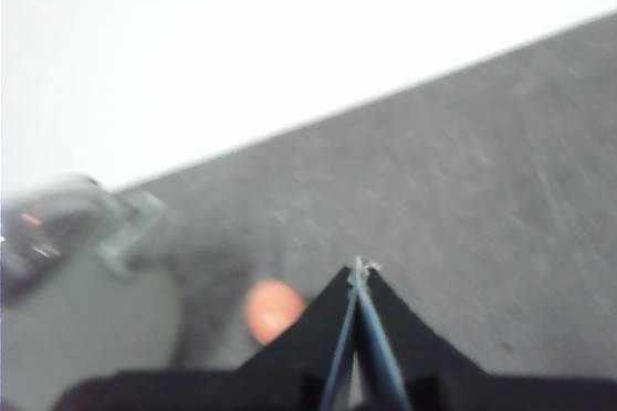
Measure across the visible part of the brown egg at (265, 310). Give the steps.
Real size: about 4.1 cm
Endpoints: (248, 325), (292, 288)
Apparent size = sqrt((292 - 248)^2 + (325 - 288)^2) = 57 px
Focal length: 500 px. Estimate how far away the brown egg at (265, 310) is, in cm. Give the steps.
Depth = focal length * real size / apparent size = 500 * 4.1 / 57 = 36.0 cm
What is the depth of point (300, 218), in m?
0.531
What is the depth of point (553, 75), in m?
0.612
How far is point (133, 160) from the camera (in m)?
0.812
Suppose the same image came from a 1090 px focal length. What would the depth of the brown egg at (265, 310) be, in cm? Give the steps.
Depth = focal length * real size / apparent size = 1090 * 4.1 / 57 = 78.4 cm
